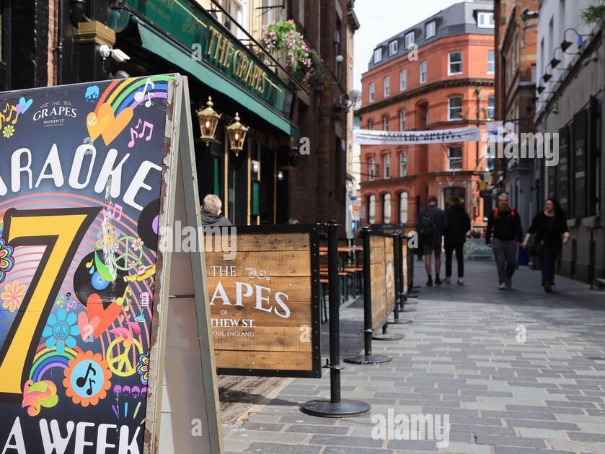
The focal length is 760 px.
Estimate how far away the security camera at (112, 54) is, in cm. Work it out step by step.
Edge pixels: (97, 49), (129, 59)
Physical size ≈ 35.1 cm
Size in the image = sqrt((129 - 97)^2 + (59 - 49)^2) = 34 px
Depth = focal length * physical size / size in the image = 760 * 35.1 / 34 = 784.6 cm
